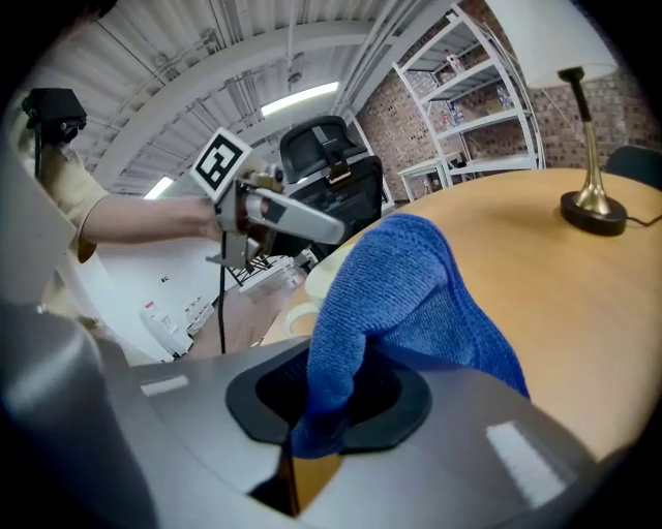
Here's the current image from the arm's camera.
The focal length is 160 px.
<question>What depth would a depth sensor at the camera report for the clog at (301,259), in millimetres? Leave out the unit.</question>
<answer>No clog visible.</answer>
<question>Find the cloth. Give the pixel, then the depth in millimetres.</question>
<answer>(415,299), 75 mm</answer>
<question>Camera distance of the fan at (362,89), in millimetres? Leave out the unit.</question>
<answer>Fan not found.</answer>
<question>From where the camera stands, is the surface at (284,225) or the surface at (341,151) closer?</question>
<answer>surface at (284,225)</answer>
